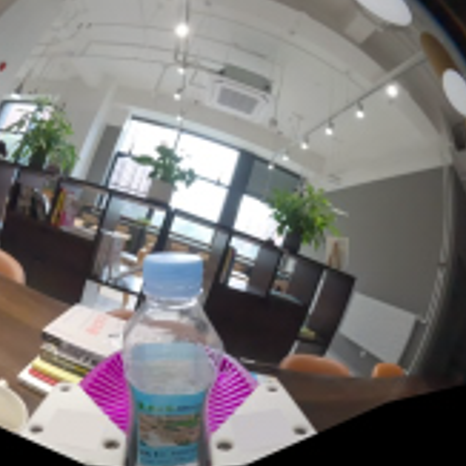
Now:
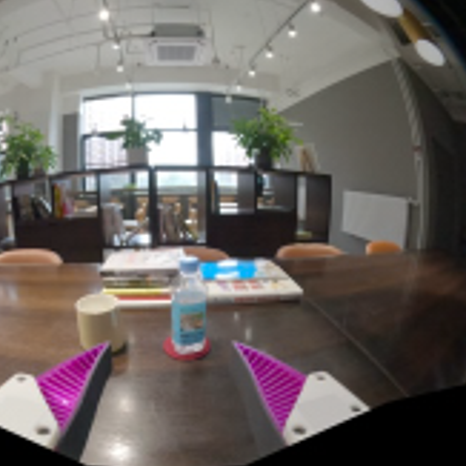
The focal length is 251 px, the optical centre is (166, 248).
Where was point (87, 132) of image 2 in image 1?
[123, 151]
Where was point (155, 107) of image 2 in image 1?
[197, 149]
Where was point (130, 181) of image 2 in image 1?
[146, 215]
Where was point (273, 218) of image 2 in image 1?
[282, 308]
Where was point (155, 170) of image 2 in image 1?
[174, 213]
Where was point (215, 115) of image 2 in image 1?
[251, 179]
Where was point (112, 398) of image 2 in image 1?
out of view
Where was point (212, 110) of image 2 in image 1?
[251, 173]
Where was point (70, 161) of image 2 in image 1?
[96, 173]
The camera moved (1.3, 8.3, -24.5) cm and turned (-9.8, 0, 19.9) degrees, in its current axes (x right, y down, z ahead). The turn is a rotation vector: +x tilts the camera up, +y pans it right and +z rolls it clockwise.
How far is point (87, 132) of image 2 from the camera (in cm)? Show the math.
Same point in image 1: (123, 151)
Lens distortion: too large to triangulate
Estimated depth ≈ 590.2 cm
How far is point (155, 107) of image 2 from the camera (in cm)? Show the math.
Same point in image 1: (197, 149)
Lens distortion: too large to triangulate
Estimated depth ≈ 579.4 cm
